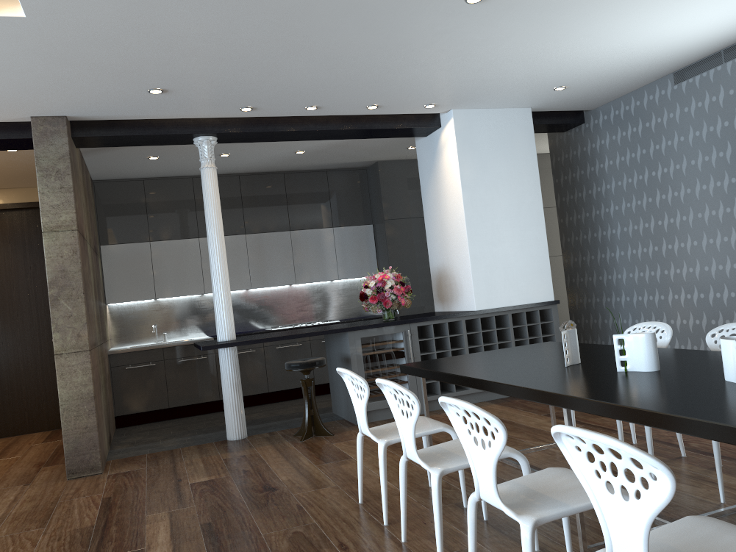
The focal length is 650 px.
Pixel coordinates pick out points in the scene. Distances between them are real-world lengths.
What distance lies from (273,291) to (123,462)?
12.1ft

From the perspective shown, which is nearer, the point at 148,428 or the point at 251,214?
the point at 148,428

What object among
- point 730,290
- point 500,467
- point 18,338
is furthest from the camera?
point 18,338

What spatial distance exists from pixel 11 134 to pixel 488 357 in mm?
4428

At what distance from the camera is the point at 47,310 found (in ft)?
26.4

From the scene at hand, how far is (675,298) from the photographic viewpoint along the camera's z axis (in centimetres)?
647

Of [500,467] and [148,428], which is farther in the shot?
[148,428]

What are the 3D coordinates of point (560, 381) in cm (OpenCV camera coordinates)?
(89, 48, 301)

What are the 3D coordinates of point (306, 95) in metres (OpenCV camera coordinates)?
(-0.54, -1.56, 5.66)

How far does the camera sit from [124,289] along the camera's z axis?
803 cm

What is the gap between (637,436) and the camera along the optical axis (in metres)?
4.67

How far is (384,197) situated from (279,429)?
3.65m

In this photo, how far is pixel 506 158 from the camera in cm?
680

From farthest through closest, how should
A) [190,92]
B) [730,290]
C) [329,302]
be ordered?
[329,302] → [730,290] → [190,92]

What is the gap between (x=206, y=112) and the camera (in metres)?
5.79

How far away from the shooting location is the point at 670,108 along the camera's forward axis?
6.30 metres

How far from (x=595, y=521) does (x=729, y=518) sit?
591 mm

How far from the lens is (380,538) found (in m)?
3.28

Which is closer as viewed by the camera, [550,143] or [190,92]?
[190,92]

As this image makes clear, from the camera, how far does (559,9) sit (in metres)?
4.41

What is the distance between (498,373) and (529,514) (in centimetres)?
132

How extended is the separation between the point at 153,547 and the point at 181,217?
17.8 ft

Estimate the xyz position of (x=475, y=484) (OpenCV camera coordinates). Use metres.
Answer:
(0.39, 0.76, 2.37)
